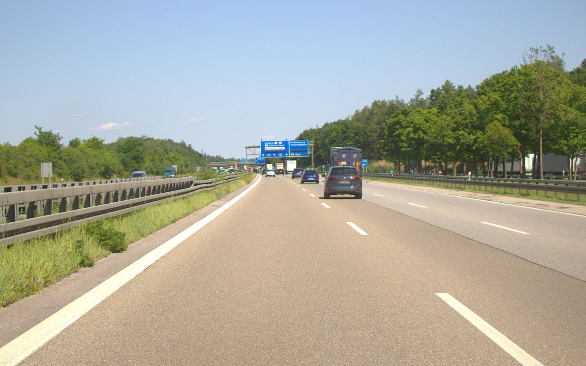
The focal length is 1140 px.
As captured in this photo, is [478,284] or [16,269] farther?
[478,284]

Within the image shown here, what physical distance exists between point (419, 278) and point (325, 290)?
6.51 ft

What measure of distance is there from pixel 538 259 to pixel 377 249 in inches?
130

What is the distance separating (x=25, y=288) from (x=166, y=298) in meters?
1.58

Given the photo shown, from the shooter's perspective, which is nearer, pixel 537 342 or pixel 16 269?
pixel 537 342

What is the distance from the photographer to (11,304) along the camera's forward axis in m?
11.9

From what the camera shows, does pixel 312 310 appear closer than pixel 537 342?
No

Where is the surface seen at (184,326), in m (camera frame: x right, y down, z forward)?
(-1.01, 1.32, 10.52)

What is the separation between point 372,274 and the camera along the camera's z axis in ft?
50.9

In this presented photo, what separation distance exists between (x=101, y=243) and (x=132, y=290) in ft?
14.9

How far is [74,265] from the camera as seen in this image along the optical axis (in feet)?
51.0

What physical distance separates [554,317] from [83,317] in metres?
4.62

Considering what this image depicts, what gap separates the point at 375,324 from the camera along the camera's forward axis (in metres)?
10.7

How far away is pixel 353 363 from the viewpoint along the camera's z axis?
8556 mm

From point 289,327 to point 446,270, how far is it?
20.1ft

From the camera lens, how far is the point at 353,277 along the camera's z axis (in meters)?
15.2

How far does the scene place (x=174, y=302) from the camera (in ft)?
40.2

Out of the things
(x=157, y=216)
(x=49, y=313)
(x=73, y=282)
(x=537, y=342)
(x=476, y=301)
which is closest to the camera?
(x=537, y=342)

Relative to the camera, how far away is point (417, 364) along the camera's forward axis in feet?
28.1

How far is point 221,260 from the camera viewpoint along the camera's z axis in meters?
17.9

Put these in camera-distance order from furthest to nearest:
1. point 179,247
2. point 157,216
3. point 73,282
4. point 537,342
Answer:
point 157,216
point 179,247
point 73,282
point 537,342

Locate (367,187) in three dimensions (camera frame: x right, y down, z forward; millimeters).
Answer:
(3550, 204, 53848)

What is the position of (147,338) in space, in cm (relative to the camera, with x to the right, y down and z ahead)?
(-126, 133, 979)
